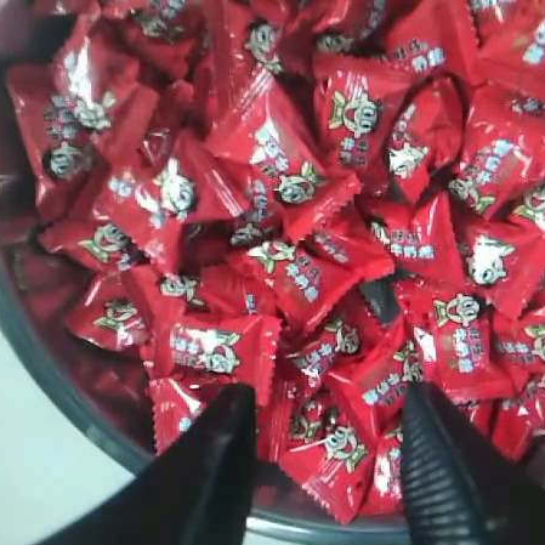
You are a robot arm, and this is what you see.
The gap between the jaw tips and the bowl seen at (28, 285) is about 0.12m.
